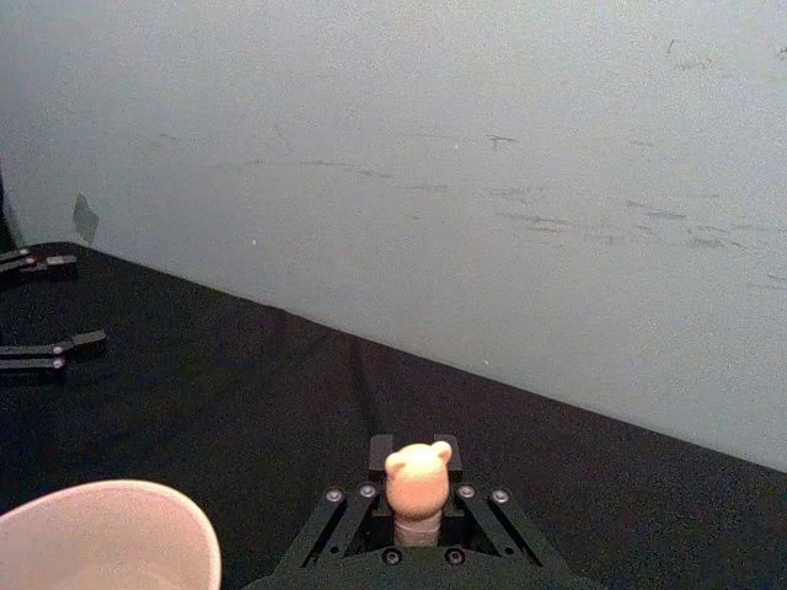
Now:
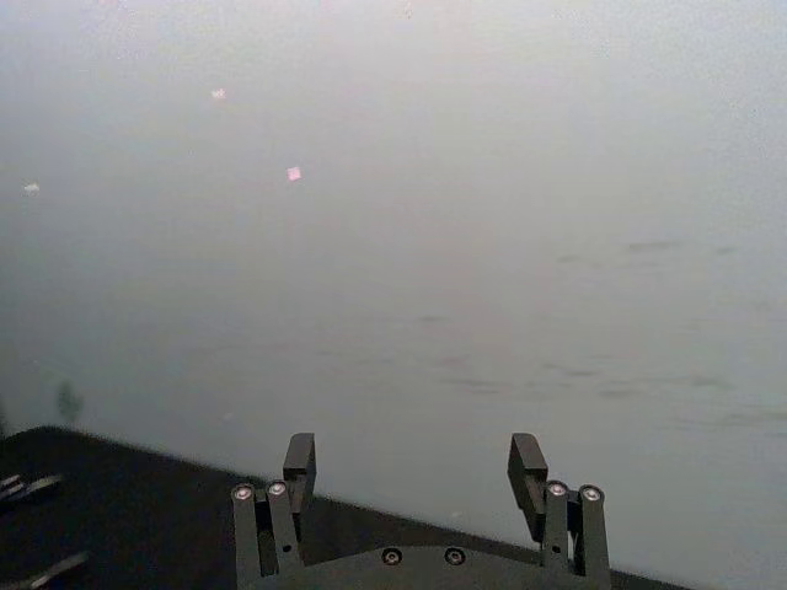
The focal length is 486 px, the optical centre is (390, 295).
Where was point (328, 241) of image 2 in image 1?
[390, 34]
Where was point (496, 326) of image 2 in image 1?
[578, 153]
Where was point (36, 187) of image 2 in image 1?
out of view
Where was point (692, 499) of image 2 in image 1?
[760, 368]
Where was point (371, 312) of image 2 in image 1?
[430, 128]
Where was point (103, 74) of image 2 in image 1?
out of view
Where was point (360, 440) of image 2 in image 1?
[395, 277]
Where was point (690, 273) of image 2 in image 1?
out of view
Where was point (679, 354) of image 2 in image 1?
out of view
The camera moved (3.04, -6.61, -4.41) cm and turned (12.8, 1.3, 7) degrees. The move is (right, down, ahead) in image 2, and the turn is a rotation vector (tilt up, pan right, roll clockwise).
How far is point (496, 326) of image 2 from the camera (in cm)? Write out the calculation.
Same point in image 1: (578, 153)
Lens distortion: small
Without the rotation = (578, 153) rotated by (-12.8, -1.3, -7) degrees = (546, 246)
Parallax in y = 246 - 326 = -80 px
Pixels from centre = 246 - 295 = -49 px
Depth = (focal length × move down - pixels from centre × move ahead) / parallax = (486 × (-6.61) - (-49) × (-4.41)) / (-80) = (-3212.46 - 216.09) / (-80) = -3428.55 / (-80) = 42.9 cm
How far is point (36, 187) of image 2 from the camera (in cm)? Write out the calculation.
Same point in image 1: out of view, so can't triangulate
Estimated depth ≈ 64.5 cm
